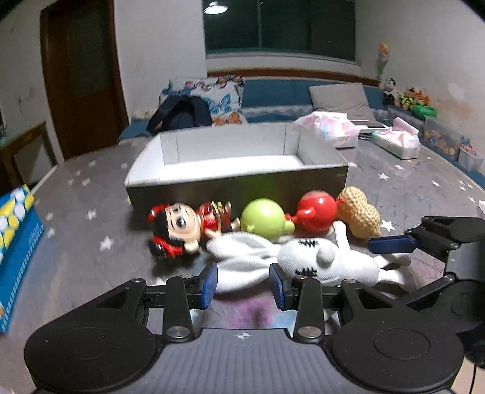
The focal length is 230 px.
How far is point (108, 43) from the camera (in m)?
1.438
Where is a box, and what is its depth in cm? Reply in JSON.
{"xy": [238, 164], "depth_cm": 40.9}
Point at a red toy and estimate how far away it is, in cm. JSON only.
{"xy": [315, 215], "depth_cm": 23.9}
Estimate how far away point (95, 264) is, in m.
0.233
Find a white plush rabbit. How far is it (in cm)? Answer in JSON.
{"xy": [246, 255], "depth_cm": 20.3}
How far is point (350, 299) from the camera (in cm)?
7.6
